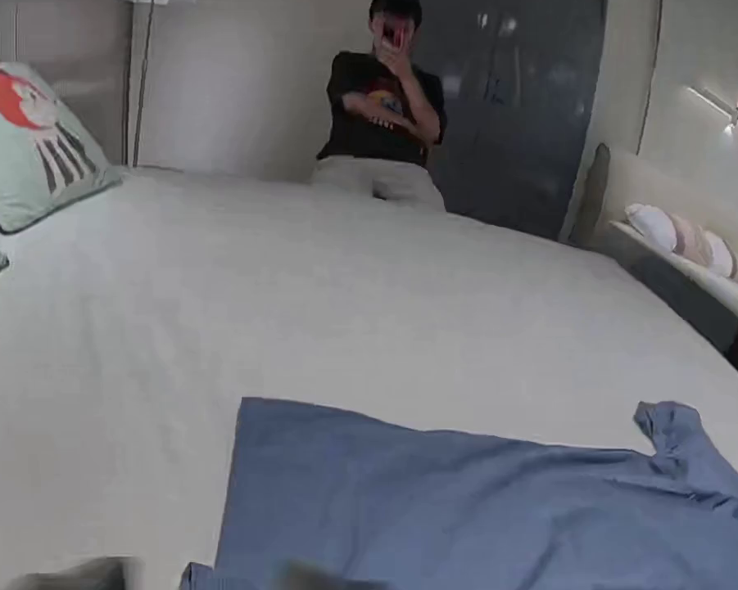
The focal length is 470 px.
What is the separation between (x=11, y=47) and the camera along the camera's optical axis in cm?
114.4

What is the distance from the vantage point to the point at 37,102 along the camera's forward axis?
0.727 metres

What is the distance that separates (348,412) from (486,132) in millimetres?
2769

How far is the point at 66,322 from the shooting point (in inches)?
16.05

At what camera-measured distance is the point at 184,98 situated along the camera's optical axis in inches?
94.21

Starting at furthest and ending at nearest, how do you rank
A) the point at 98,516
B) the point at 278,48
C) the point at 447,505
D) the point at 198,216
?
1. the point at 278,48
2. the point at 198,216
3. the point at 447,505
4. the point at 98,516

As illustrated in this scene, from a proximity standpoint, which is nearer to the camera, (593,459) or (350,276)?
(593,459)

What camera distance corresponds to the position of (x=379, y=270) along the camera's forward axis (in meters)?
0.744

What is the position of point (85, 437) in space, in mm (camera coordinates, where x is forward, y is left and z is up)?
(282, 202, -102)

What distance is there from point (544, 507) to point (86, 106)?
229.6 cm

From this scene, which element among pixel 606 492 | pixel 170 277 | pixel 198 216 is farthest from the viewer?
pixel 198 216

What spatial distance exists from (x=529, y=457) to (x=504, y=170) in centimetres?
278.9

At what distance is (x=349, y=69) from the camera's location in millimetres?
1700

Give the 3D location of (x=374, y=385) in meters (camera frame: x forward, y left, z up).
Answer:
(0.445, -0.007, -0.086)

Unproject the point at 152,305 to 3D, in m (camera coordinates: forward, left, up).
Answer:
(0.480, 0.238, -0.008)

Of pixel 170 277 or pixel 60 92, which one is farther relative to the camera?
pixel 60 92

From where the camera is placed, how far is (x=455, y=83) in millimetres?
2671

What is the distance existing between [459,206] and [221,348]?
2727mm

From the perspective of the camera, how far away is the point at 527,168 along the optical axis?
293.0 cm

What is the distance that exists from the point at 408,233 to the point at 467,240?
0.529 ft

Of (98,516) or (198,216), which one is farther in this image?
(198,216)

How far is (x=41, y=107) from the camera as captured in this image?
732 millimetres

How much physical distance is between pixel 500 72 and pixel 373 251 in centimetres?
240.1
